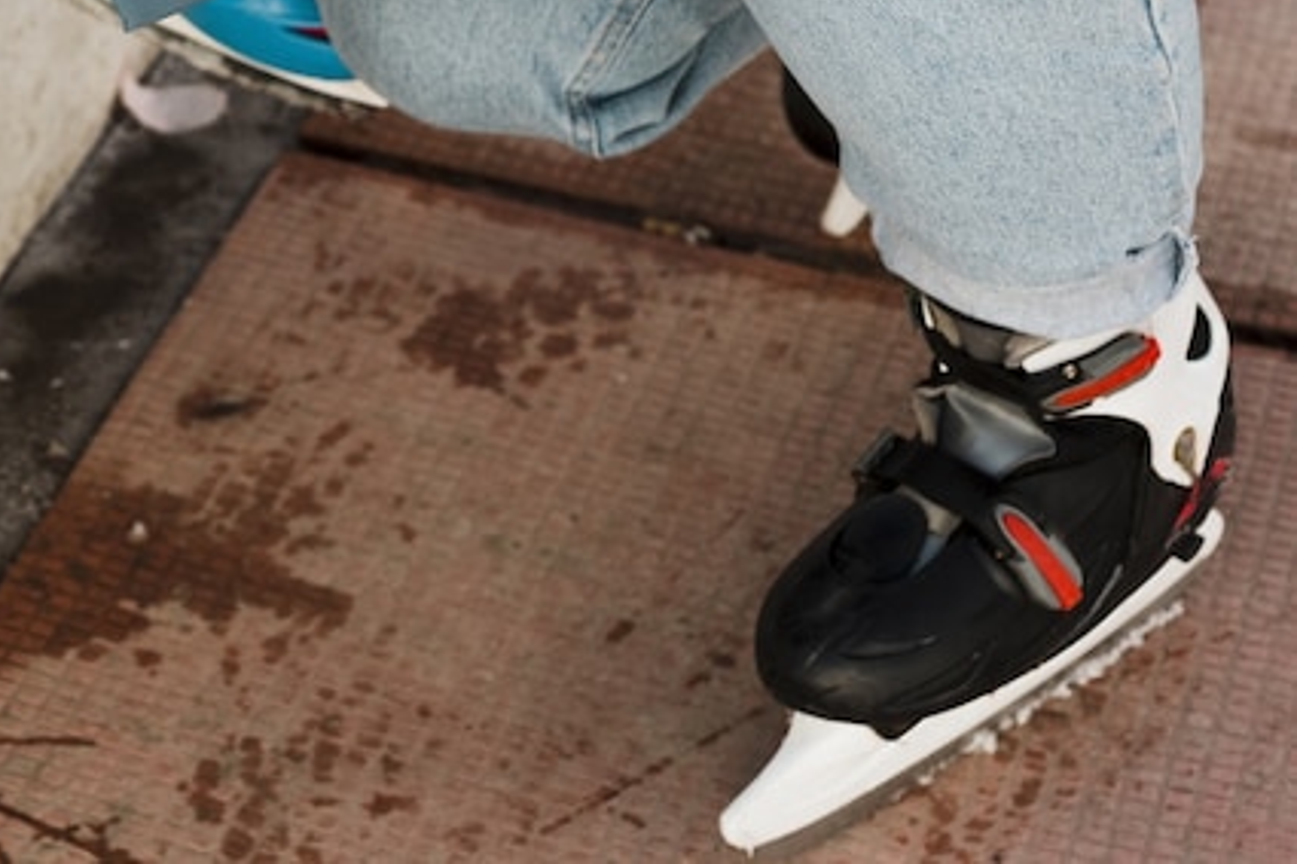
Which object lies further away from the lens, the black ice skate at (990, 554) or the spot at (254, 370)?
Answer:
The more distant is the spot at (254, 370).
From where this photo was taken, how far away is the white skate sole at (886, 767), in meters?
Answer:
It's roughly 1.56 metres from the lens.
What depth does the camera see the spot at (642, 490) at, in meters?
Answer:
It's about 1.72 metres away.
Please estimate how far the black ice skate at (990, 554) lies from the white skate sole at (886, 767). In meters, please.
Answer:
Straight line: 0.09 metres.
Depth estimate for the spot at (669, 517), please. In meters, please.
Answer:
Depth: 1.70 metres.
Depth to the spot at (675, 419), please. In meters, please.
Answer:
1.75 metres from the camera.
